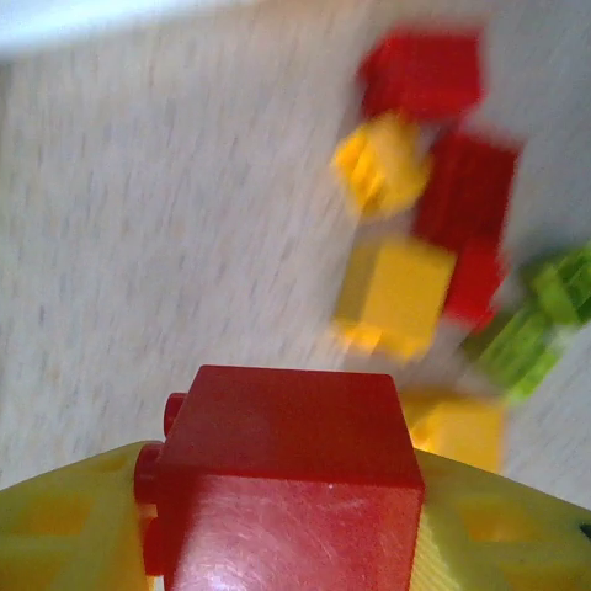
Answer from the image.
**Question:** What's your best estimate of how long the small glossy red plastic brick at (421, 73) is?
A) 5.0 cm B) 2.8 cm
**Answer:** A

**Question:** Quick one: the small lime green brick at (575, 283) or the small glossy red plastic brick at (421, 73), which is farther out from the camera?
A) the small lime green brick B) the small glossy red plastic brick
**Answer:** A

